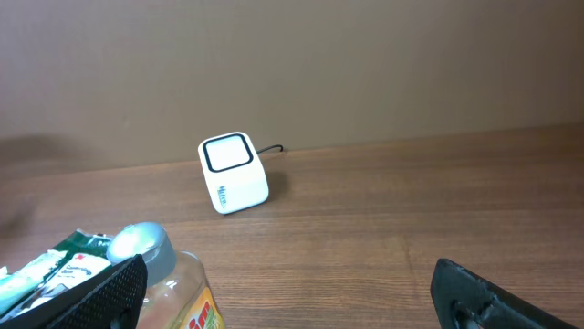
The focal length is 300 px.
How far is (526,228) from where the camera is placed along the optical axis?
1.109 feet

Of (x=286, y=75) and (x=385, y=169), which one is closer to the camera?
(x=385, y=169)

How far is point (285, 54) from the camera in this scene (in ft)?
1.787

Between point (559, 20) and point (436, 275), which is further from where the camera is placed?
point (559, 20)

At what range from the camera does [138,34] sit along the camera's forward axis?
21.93 inches

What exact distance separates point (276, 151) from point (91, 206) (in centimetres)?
36.9

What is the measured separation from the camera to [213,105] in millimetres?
608

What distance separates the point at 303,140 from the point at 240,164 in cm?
19.4

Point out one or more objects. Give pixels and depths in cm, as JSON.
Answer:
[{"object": "plain wall", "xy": [366, 63], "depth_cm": 53.7}]

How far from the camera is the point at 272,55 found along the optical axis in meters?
0.548

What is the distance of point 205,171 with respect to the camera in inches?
18.22

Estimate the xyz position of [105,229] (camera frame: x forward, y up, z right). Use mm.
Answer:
(474, -107, -296)

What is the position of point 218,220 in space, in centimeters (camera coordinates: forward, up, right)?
(44.9, -8.6, -10.7)

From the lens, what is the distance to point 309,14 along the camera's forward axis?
0.509 metres

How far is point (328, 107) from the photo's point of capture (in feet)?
1.911

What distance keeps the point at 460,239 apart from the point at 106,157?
0.734m

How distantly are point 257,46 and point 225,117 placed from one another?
0.159 m

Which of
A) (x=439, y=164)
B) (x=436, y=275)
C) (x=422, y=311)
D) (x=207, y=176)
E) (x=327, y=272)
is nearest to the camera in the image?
(x=436, y=275)
